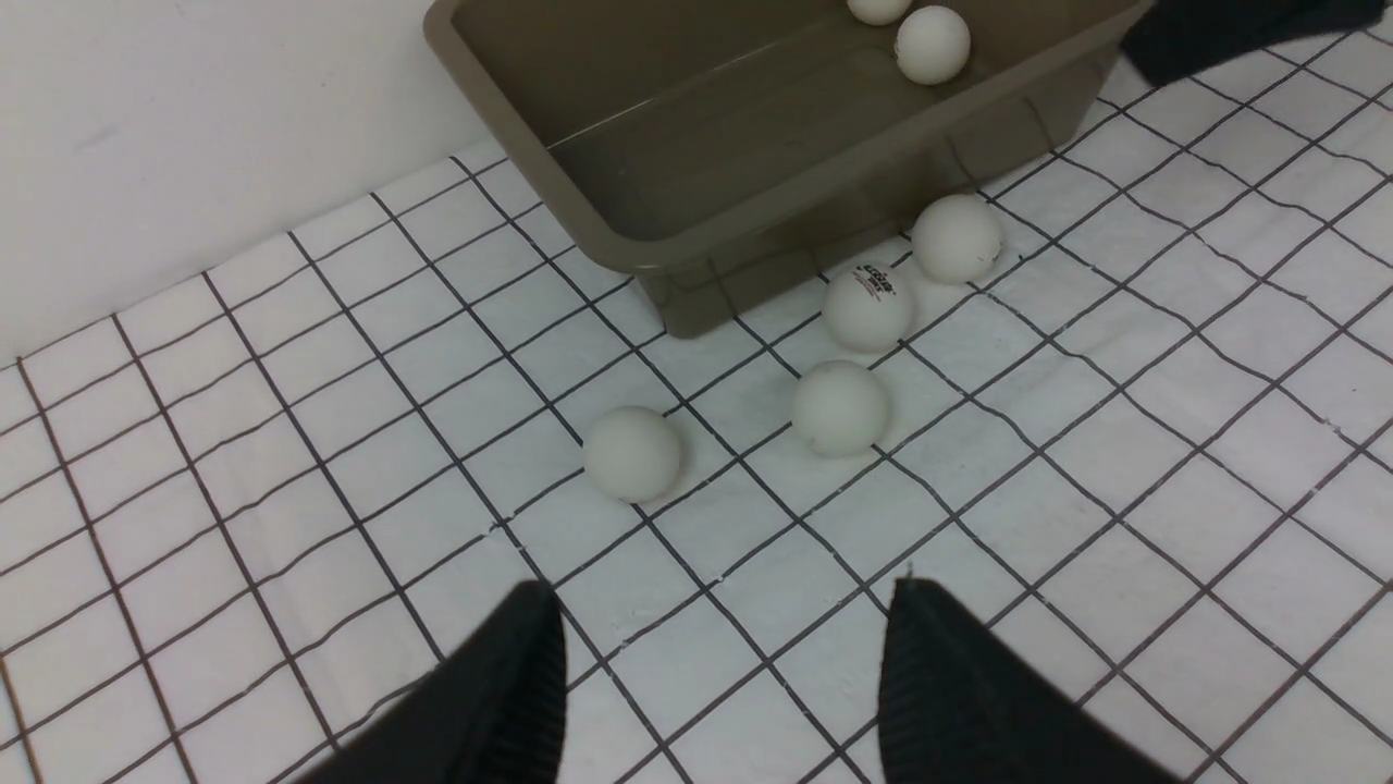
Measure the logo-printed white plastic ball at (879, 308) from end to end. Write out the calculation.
Actual size ≈ 4.0 cm
Edges: (823, 308), (914, 308)
Size in pixels = 914 − 823 = 91 px
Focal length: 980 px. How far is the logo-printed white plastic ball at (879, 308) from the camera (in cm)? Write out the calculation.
Distance from the camera = focal length × actual size ÷ size in pixels = 980 × 4.0 ÷ 91 = 43.1 cm
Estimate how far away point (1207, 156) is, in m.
0.50
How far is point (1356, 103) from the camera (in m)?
0.51
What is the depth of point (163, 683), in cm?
38.5
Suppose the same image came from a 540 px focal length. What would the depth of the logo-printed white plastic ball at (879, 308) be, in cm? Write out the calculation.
Distance from the camera = focal length × actual size ÷ size in pixels = 540 × 4.0 ÷ 91 = 23.7 cm
